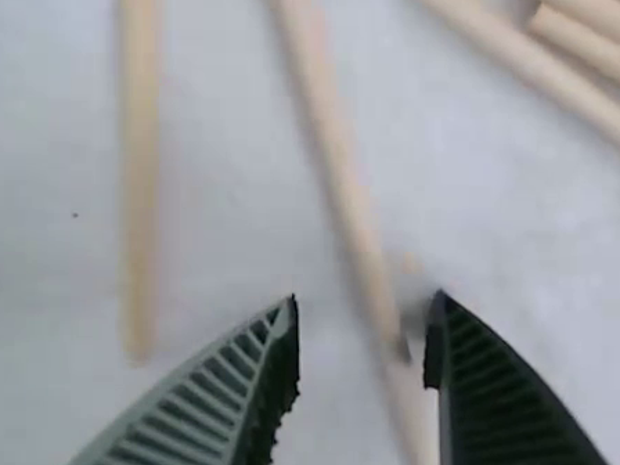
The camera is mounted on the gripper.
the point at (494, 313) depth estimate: 14.6 centimeters
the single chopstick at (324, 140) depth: 13.1 centimeters
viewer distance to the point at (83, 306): 15.2 centimeters
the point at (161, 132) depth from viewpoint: 13.3 centimeters
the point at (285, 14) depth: 12.0 centimeters
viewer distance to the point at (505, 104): 12.6 centimeters
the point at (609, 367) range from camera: 15.1 centimeters
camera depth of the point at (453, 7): 11.6 centimeters
